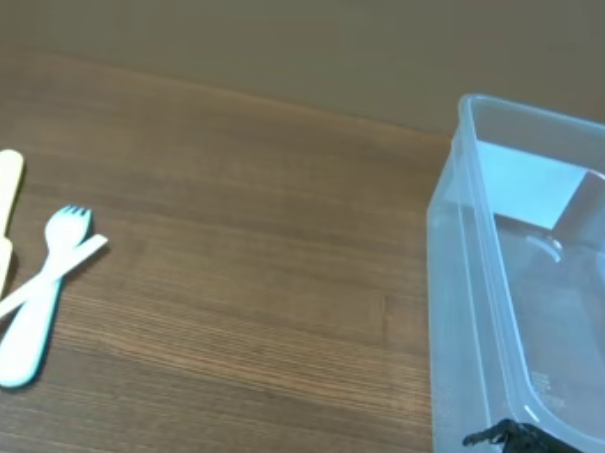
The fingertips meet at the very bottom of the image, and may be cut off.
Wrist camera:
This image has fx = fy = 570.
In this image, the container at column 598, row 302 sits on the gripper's right.
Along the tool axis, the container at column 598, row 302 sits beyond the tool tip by two hundred eighty-one millimetres.
